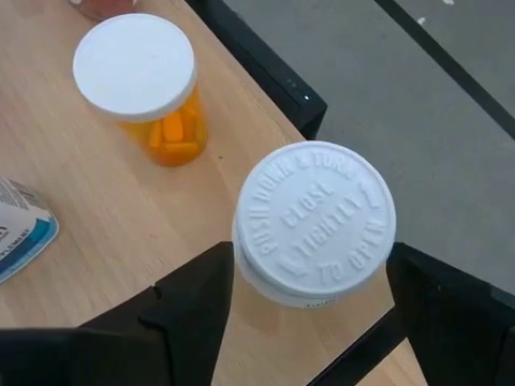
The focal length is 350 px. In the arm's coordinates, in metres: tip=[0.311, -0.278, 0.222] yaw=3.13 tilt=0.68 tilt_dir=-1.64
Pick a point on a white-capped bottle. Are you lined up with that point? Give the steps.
White-capped bottle: at (313, 219)
Spot straight below the gripper: (316, 255)
Error right in the image ≈ -0.004 m
Error up in the image ≈ 0.006 m
Image right, in the arm's axes = (cos(yaw), sin(yaw)) = (cos(3.13), sin(3.13)) = (-1.000, 0.012)
Image up, in the arm's axes = (-sin(yaw), cos(yaw)) = (-0.012, -1.000)
Move = error right × image right + error up × image up = -0.004 × (-1.000, 0.012) + 0.006 × (-0.012, -1.000) = (0.004, -0.006) m
Goal = tip + move = (0.311, -0.278) + (0.004, -0.006) = (0.315, -0.284) m
Distance to move = √(0.004² + (-0.006)²) = 0.007 m
Lined up (within 0.02 m)? 0.007 < 0.02, so yes
